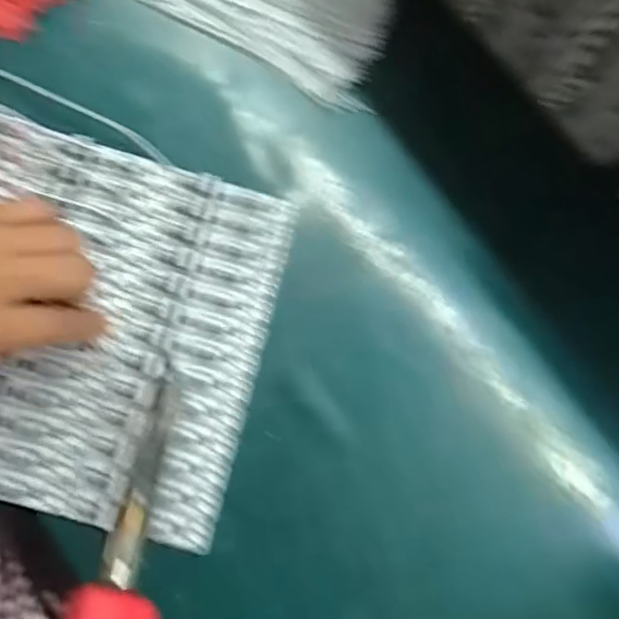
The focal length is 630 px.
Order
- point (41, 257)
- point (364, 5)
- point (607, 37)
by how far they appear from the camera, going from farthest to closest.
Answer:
point (364, 5) > point (607, 37) > point (41, 257)

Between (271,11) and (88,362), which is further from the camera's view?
(271,11)

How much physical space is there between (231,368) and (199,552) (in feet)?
0.307

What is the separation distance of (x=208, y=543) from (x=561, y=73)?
1.078ft

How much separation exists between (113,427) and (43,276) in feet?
0.315

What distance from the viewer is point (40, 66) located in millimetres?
352

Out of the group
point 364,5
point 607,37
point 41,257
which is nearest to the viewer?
point 41,257

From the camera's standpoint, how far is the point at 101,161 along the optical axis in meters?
0.354

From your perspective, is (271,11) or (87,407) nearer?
(87,407)

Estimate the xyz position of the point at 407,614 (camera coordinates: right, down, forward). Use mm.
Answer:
(50, 157, 361)

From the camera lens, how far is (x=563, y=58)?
35.5 centimetres

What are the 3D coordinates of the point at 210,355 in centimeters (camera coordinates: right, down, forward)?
(-5.7, 2.4, 35.7)

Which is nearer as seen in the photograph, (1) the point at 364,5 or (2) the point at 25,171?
(2) the point at 25,171

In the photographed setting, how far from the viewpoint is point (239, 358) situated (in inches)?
14.22

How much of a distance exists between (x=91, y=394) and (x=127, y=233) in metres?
0.090

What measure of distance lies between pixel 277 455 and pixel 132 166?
0.600ft

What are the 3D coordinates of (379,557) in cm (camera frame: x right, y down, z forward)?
(3.6, 12.9, 36.3)

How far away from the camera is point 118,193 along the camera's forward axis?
1.170 feet

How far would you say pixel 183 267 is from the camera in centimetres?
35.0

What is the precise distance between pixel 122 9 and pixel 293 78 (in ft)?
0.380

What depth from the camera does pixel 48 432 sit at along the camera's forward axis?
0.337 m

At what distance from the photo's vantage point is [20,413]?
33.5 centimetres

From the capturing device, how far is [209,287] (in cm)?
36.0
